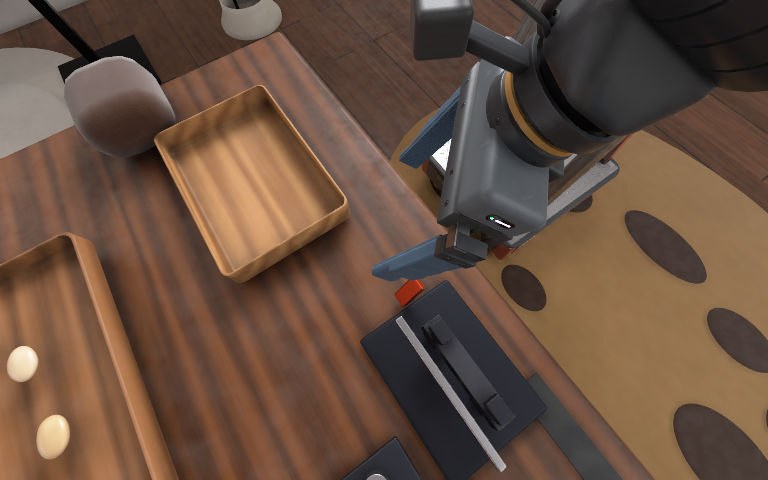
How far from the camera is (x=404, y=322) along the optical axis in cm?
38.7

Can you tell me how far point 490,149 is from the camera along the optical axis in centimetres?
17.9

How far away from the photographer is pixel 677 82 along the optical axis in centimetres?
13.3

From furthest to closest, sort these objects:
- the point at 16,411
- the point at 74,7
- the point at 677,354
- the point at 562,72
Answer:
the point at 74,7, the point at 677,354, the point at 16,411, the point at 562,72

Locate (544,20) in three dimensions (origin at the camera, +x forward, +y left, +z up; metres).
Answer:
(0.136, -0.068, 0.094)

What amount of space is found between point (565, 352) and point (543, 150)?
4.148 feet

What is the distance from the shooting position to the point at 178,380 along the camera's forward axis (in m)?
0.467

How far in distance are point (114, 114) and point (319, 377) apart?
54.2cm

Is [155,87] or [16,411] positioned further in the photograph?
[155,87]

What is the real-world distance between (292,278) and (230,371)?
0.522 ft

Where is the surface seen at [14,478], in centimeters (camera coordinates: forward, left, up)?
(40.3, 46.4, -30.0)

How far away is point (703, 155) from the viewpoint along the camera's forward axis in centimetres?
150.1

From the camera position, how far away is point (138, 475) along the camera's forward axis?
15.77 inches

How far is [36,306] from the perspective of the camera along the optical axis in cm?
48.4

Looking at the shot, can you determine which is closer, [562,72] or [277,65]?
[562,72]

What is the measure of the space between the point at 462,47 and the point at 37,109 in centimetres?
250.1

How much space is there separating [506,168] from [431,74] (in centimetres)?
178.6

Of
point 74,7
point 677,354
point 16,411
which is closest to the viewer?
point 16,411

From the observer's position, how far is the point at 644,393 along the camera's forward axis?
113.6cm

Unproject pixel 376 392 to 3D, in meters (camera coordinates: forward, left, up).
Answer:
(0.455, 0.011, -0.216)

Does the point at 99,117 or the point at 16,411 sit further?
the point at 99,117

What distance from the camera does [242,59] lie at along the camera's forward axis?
0.709 metres

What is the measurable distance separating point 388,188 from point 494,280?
0.884 meters
